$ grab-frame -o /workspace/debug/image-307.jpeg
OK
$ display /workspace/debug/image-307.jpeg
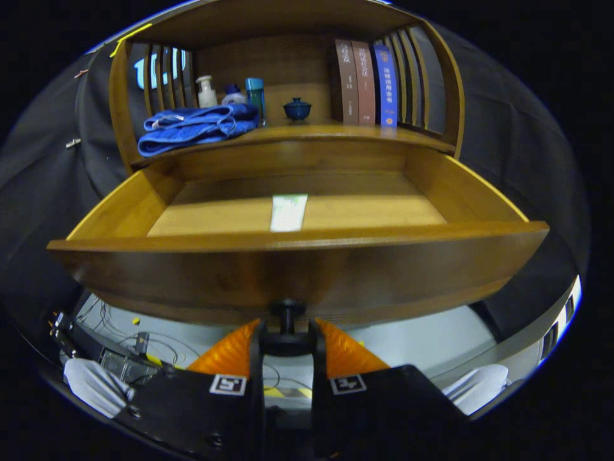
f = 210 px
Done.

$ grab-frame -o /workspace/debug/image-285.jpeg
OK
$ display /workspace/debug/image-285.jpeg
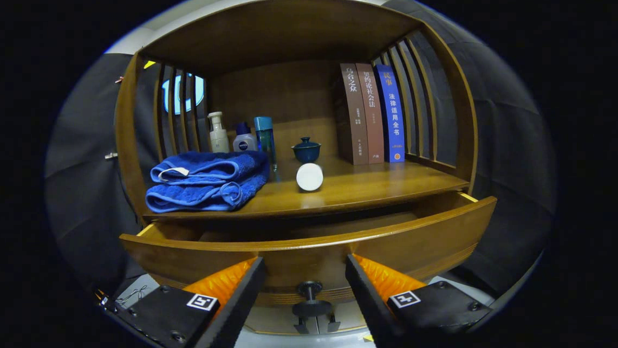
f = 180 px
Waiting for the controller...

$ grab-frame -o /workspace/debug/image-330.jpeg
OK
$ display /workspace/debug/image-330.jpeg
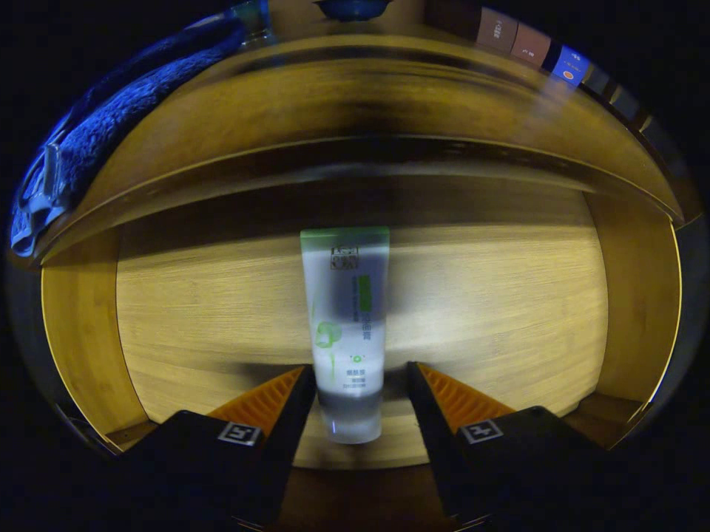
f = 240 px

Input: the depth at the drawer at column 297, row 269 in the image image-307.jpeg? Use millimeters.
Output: 108 millimetres
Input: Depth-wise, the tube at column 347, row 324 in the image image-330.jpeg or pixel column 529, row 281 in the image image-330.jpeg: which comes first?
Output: the tube at column 347, row 324 in the image image-330.jpeg
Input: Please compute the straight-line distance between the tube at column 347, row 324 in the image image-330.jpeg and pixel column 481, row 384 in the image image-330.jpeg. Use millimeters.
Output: 112 millimetres
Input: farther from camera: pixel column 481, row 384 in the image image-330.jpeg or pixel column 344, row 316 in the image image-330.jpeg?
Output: pixel column 481, row 384 in the image image-330.jpeg
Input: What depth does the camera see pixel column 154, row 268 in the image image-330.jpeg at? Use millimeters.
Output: 133 millimetres
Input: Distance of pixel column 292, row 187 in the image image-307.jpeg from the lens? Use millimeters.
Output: 363 millimetres
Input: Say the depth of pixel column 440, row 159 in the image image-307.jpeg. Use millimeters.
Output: 269 millimetres
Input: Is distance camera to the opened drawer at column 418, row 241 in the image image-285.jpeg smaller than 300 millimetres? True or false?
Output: true
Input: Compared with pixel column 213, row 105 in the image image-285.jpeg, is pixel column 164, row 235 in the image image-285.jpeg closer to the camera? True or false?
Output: true
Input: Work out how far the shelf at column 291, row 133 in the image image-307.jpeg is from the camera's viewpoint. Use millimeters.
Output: 270 millimetres
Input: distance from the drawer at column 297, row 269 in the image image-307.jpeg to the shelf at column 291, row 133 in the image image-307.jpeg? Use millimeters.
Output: 244 millimetres
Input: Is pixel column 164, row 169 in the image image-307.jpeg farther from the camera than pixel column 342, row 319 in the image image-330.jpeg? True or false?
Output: true
